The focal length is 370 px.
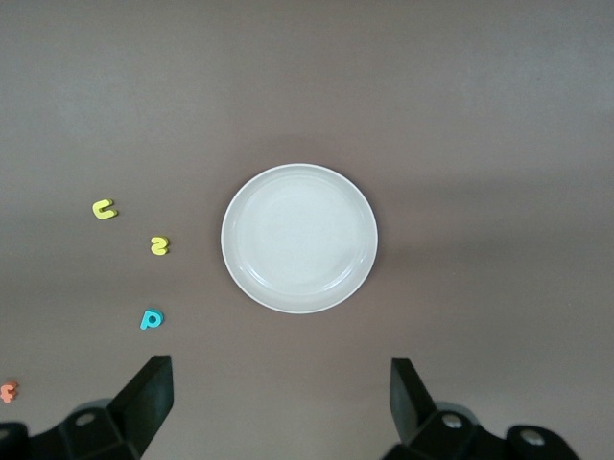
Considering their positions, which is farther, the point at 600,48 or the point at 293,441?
the point at 293,441

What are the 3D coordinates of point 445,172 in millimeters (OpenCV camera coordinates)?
(174, -76, 474)

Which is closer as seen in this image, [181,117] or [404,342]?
[181,117]

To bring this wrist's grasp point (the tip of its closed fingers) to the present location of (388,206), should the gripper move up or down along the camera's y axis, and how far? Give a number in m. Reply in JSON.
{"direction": "up", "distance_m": 0.092}

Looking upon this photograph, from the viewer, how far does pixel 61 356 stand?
1.754ft

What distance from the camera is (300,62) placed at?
43.8cm

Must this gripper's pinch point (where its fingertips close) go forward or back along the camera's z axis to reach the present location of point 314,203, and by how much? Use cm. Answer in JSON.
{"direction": "forward", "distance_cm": 31.4}

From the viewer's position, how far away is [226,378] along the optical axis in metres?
0.55

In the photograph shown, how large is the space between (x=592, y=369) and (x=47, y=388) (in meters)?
0.81

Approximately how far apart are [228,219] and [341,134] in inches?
6.90

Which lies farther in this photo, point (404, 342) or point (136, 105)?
point (404, 342)

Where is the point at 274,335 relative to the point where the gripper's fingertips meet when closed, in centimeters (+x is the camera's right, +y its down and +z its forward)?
(-3.9, 9.0, 36.7)

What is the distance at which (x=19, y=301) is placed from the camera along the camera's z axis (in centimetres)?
51.1

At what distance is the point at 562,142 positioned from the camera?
46.6 cm

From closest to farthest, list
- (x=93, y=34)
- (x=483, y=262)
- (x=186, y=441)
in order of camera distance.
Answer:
1. (x=93, y=34)
2. (x=483, y=262)
3. (x=186, y=441)

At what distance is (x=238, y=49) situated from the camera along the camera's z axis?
43.3cm

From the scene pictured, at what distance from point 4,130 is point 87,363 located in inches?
13.11

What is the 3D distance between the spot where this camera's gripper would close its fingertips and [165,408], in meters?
0.05

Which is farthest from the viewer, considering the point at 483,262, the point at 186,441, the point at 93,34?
the point at 186,441

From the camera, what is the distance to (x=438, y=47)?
17.16 inches

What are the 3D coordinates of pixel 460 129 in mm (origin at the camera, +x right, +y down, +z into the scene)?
(189, -127, 461)

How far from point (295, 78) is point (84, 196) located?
308 millimetres

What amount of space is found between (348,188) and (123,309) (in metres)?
0.35

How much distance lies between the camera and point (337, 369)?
546 mm

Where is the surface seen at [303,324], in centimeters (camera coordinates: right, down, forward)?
(-0.8, 13.2, 52.6)

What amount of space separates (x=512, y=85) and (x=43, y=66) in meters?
0.56

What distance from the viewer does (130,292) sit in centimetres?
51.0
